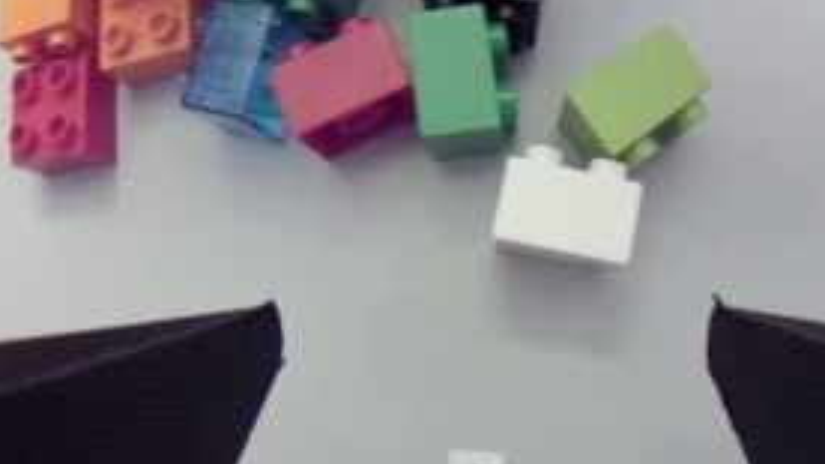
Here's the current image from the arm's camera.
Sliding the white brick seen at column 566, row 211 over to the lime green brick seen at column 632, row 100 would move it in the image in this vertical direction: up.
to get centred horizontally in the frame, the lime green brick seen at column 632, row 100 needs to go left.
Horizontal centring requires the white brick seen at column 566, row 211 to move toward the left.
